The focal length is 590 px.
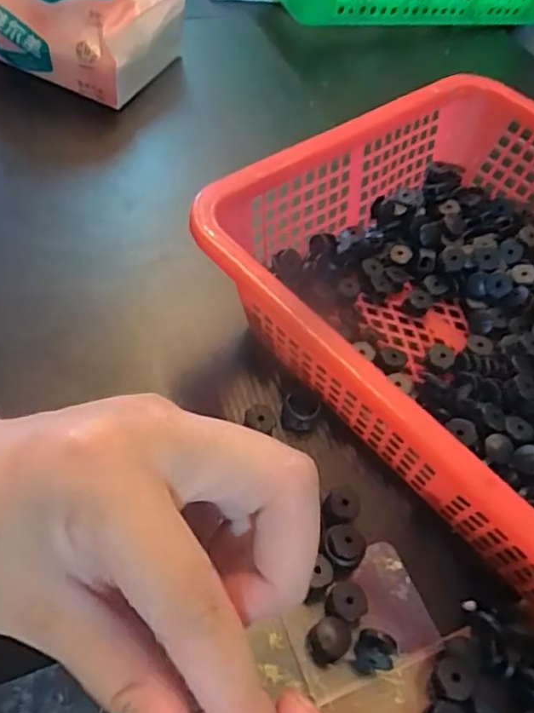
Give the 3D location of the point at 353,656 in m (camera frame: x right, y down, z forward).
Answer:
(0.031, 0.110, 0.228)

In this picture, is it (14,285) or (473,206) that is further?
(473,206)

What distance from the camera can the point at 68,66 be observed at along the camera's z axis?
0.373 metres

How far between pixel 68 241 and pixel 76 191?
0.148 feet

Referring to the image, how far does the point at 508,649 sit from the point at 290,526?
0.428 feet

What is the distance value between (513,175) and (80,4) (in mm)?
289

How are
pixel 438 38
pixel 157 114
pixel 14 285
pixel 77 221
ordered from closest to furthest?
pixel 14 285 < pixel 77 221 < pixel 157 114 < pixel 438 38

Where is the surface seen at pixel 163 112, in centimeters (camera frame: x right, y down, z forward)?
(-7.4, -17.5, 40.8)

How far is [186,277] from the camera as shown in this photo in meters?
0.316

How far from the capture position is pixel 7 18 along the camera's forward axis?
0.365m

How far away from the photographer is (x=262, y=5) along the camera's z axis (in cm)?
51.1

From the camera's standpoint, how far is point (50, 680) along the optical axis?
0.668 ft

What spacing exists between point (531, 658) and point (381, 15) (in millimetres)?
491

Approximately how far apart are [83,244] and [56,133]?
0.112 meters

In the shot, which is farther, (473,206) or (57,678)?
(473,206)

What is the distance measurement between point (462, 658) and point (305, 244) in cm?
19.6

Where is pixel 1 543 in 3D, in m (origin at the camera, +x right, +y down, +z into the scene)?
(-0.067, 0.046, 0.148)

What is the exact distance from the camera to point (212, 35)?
0.479 meters

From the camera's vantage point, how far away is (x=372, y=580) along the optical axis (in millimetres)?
245

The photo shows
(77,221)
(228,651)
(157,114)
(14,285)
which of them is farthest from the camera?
(157,114)

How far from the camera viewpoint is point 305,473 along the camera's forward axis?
0.148 metres

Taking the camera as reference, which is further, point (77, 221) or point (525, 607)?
point (77, 221)

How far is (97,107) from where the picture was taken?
39.1 cm
